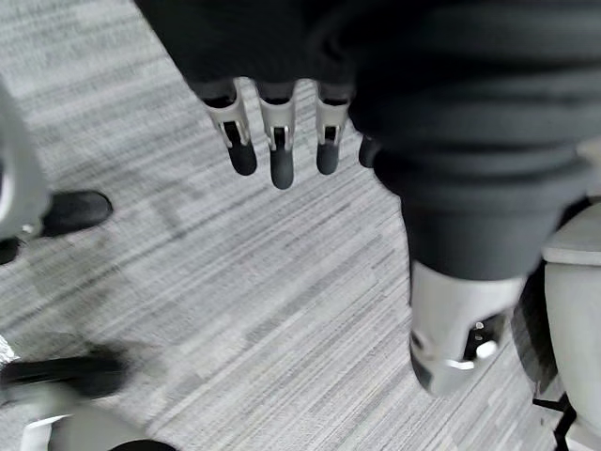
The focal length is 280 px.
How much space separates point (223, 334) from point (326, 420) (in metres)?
0.359

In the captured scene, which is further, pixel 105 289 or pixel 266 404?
pixel 266 404

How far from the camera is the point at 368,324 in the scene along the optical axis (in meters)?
0.764

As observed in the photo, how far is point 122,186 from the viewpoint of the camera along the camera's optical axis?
19.34 inches

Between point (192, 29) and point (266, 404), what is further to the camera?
point (266, 404)

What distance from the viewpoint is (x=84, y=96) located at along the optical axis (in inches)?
18.20

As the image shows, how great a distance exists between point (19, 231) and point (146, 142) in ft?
0.980

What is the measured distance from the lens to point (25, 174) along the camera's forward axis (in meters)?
0.217

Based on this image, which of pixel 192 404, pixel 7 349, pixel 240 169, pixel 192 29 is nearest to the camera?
pixel 192 29

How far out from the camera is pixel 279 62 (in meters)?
0.068

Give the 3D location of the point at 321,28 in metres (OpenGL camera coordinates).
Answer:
(0.002, 0.040, -0.056)

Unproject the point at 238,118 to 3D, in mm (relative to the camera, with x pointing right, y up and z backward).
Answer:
(-33, 53, -131)

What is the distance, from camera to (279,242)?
633mm

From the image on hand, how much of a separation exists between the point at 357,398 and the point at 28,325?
707 millimetres

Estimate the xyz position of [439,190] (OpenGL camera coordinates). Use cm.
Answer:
(2.6, 0.9, -5.9)

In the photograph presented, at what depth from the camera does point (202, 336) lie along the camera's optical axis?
1.842ft

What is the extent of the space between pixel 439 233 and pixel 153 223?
1.799 ft

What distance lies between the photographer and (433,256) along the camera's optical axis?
0.236ft

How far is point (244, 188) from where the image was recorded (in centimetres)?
59.3

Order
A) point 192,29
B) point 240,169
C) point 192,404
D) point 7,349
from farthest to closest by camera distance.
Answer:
point 192,404 → point 7,349 → point 240,169 → point 192,29

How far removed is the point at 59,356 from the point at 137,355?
0.364 ft

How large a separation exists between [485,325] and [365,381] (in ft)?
2.596
